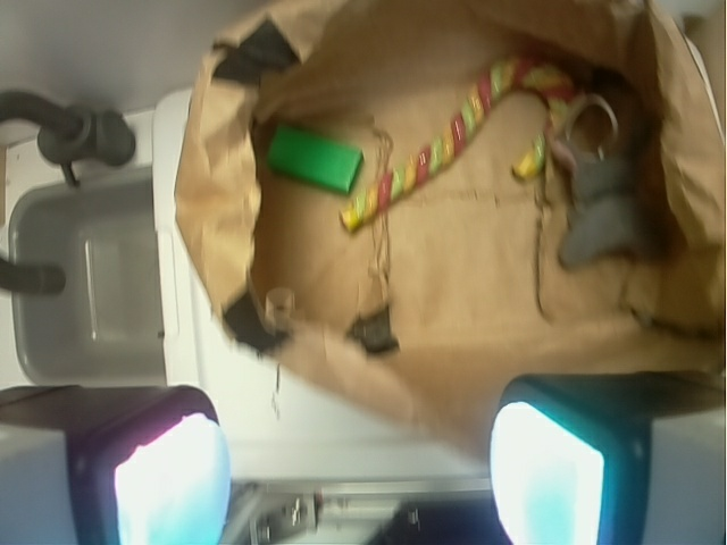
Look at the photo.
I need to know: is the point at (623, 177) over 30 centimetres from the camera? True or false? False
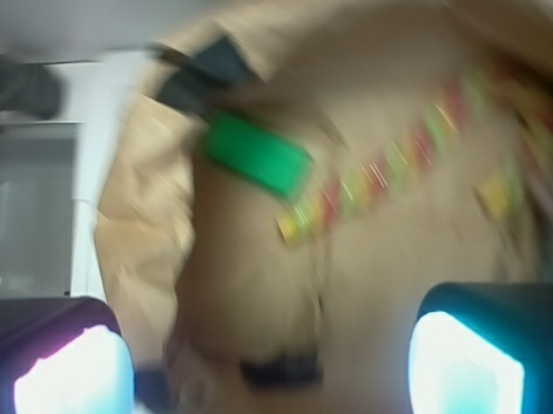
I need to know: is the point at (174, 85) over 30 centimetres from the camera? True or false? False
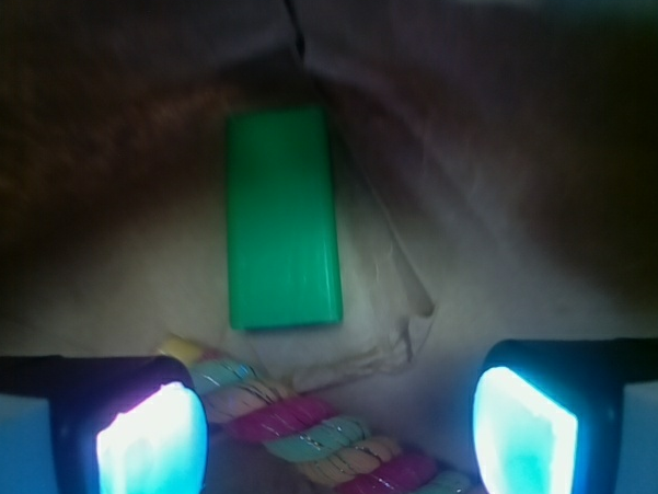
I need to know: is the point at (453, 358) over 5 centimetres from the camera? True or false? True
